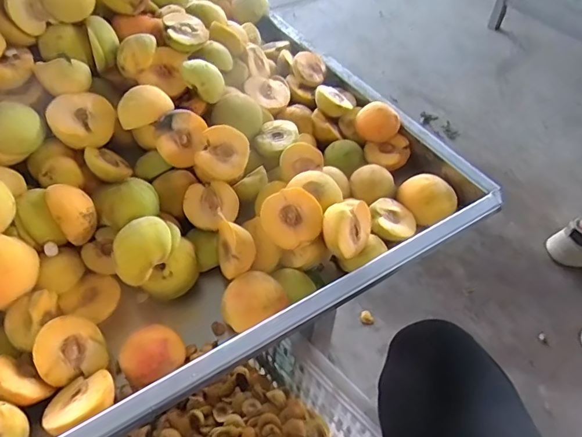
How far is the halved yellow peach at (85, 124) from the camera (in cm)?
54.3
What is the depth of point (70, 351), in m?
0.42
